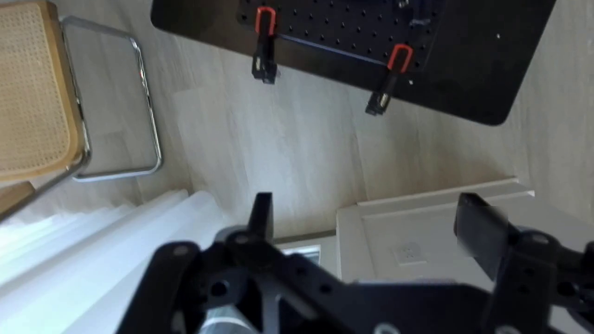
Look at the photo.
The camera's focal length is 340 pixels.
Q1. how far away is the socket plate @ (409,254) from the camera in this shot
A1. 89.9 centimetres

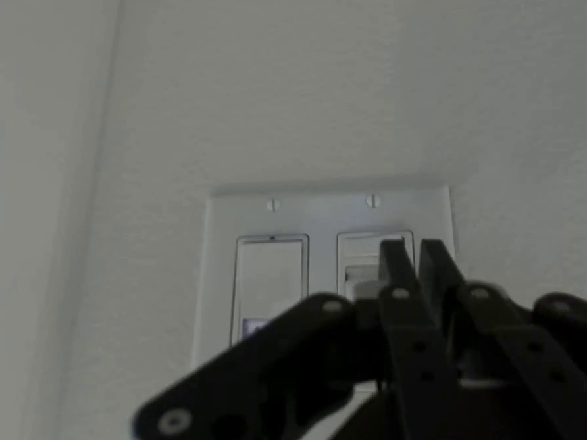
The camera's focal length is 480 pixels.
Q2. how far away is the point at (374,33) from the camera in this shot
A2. 25.3 centimetres

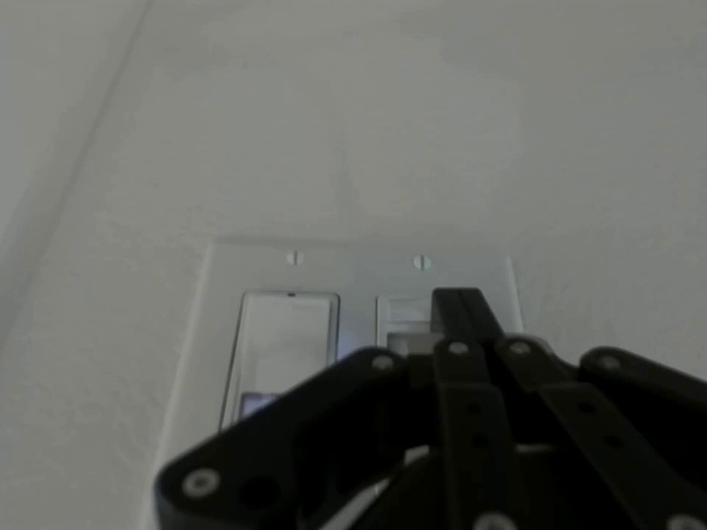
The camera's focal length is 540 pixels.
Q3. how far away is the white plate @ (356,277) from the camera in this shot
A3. 19.3 centimetres

